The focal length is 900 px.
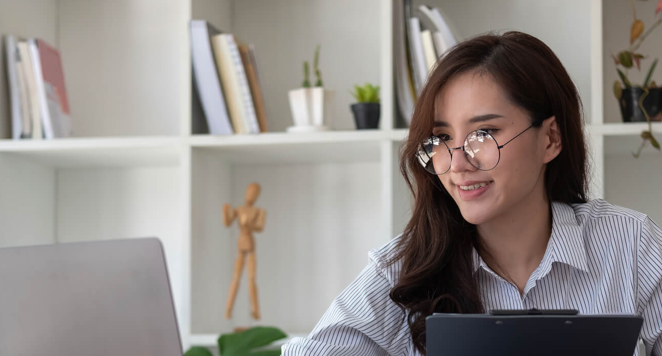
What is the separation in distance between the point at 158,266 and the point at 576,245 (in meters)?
0.86

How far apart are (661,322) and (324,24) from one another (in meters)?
1.50

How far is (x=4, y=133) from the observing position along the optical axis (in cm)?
244

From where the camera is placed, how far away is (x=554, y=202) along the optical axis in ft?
5.32

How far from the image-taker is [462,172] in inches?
57.9

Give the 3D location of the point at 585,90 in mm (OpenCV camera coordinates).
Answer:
(706, -243, 2504)

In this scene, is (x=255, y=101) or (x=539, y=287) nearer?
(x=539, y=287)

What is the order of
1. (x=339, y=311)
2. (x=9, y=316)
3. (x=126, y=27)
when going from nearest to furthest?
(x=9, y=316) → (x=339, y=311) → (x=126, y=27)

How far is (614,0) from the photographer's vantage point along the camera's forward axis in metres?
2.54

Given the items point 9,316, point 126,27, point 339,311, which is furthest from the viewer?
point 126,27

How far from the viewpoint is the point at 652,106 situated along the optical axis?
2257 millimetres

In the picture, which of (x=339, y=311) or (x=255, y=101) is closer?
(x=339, y=311)

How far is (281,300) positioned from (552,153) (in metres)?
1.25

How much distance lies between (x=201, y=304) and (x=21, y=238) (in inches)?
22.5

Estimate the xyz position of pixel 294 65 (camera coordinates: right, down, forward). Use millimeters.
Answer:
(-107, -332, 2684)

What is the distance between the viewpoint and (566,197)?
165 cm

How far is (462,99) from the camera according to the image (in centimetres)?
151

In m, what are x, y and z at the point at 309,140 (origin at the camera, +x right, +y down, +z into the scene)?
(-0.05, -0.10, 2.30)

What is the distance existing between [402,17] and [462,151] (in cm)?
92

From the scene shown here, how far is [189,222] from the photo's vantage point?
2321 millimetres

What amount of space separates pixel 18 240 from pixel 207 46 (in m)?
0.77

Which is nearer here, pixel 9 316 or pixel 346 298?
pixel 9 316

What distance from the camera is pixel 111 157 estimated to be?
253 cm
